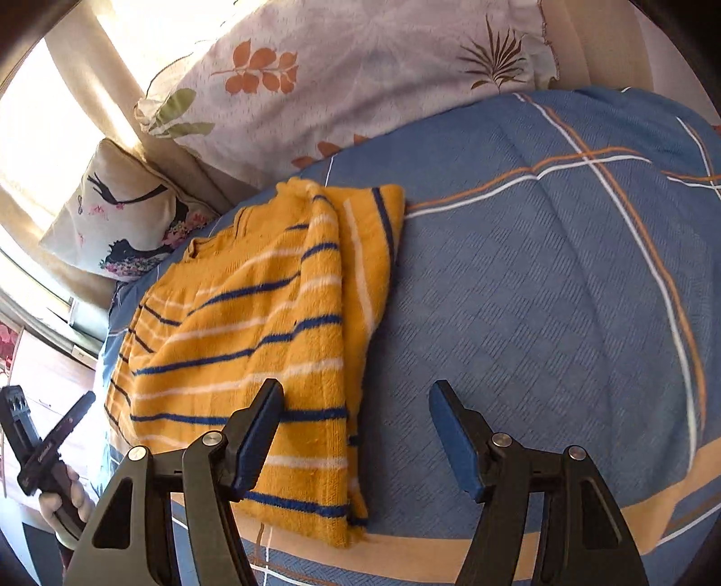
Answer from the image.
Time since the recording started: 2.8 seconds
Prompt: Compare the point at (425, 382) with the point at (341, 538): which one is closer to the camera? Tell me briefly.
Response: The closer one is the point at (341, 538).

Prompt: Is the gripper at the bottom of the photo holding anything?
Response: No, its fingers are open and do not appear to be holding anything.

Prompt: the depth at the sweater located at (253, 334) (cm)? Tell me briefly.
Response: Maybe 15.7 cm.

Prompt: Let me know the depth of the point at (406, 471). (in cm) Tell me briefly.
Response: About 11.0 cm.

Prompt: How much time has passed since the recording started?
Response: 2.8 seconds have passed since the recording started.

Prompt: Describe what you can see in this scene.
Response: A mustard-yellow striped garment lies on a bed or similar surface covered with a blue cloth that has white and orange lines. Pale cushions or pillows with printed designs are behind it. Black gripper fingers are visible at the bottom, and part of another gripper and a hand show at the left.

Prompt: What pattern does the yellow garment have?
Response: Navy and pale stripes

